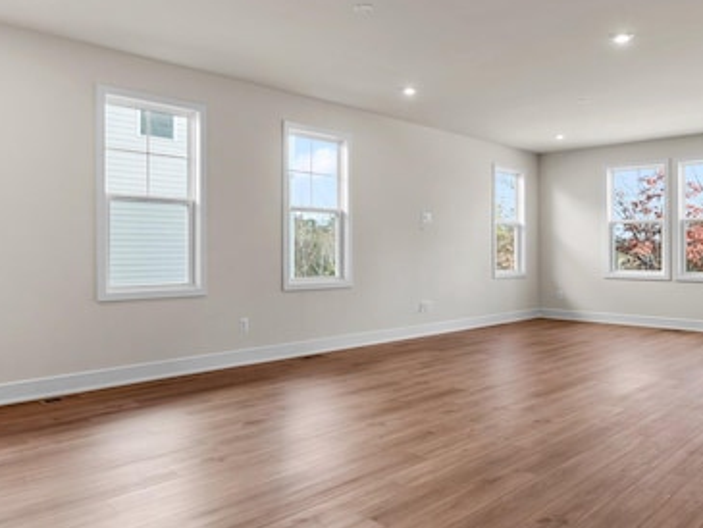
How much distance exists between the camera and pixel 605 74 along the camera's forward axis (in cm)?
518

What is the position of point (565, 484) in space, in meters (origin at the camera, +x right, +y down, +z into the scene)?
(1.04, 1.06, 2.83)

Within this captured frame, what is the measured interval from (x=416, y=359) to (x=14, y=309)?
3611 millimetres

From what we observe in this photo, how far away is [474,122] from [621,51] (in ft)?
9.27

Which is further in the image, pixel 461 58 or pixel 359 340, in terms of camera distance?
pixel 359 340

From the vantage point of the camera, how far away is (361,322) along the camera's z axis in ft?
22.5

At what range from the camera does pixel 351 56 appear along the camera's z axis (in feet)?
16.0

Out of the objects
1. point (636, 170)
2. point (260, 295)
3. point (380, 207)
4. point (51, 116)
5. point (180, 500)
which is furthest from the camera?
point (636, 170)

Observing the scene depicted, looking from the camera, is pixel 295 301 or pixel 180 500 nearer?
pixel 180 500

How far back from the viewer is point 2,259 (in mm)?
4334

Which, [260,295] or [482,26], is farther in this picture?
[260,295]

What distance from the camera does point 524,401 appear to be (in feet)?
14.2

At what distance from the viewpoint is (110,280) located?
4.93 meters

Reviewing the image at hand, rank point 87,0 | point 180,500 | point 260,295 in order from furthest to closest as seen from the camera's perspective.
1. point 260,295
2. point 87,0
3. point 180,500

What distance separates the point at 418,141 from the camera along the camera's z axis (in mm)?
7516

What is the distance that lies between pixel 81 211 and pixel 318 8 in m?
2.47

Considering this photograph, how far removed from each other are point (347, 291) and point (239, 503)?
410 centimetres

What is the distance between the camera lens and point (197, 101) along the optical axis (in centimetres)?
535

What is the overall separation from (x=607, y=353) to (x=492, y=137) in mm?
3546

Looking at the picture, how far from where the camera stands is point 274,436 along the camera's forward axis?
361 centimetres

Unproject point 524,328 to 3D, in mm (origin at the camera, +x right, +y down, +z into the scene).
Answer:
(2499, 912, 8290)

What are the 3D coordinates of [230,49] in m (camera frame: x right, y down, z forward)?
(-0.99, -1.78, 4.75)

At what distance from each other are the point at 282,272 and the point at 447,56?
2.69 m
